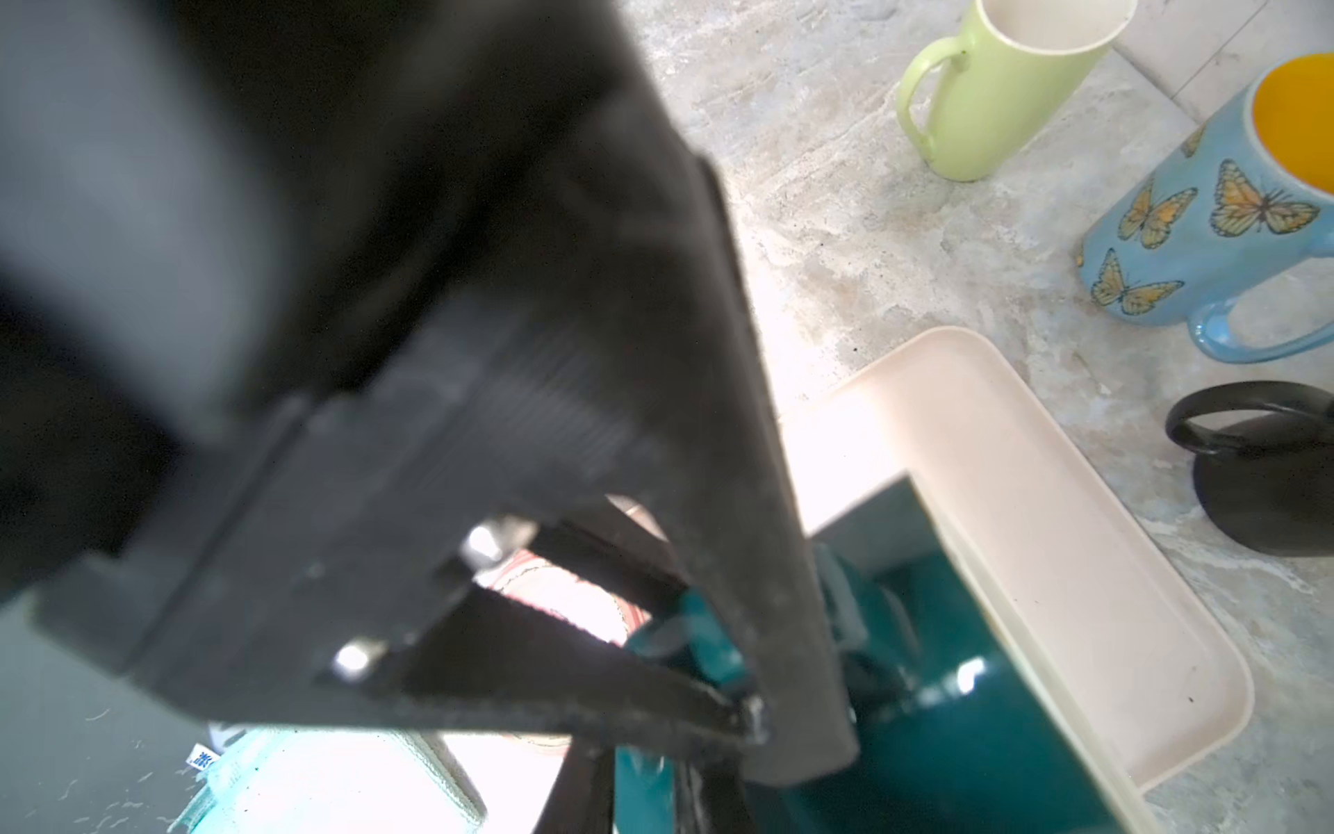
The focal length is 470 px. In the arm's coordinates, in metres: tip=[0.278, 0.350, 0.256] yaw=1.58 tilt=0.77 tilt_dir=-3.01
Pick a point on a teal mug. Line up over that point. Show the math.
Teal mug: at (1202, 215)
Going straight down, the gripper lands at: (681, 638)
Error right in the picture ≈ 0.293 m
Error up in the picture ≈ 0.208 m
Picture right, in the arm's axes = (cos(yaw), sin(yaw)) = (cos(1.58), sin(1.58)) = (-0.009, 1.000)
Picture up, in the arm's axes = (-sin(yaw), cos(yaw)) = (-1.000, -0.009)
Move = error right * picture right + error up * picture up = 0.293 * (-0.009, 1.000) + 0.208 * (-1.000, -0.009) = (-0.211, 0.291) m
Goal = tip + move = (0.278, 0.350) + (-0.211, 0.291) = (0.067, 0.641) m
Distance to move = sqrt((-0.211)^2 + 0.291^2) = 0.359 m
Lined up before the move (within 0.02 m)? 0.359 >= 0.02, so no
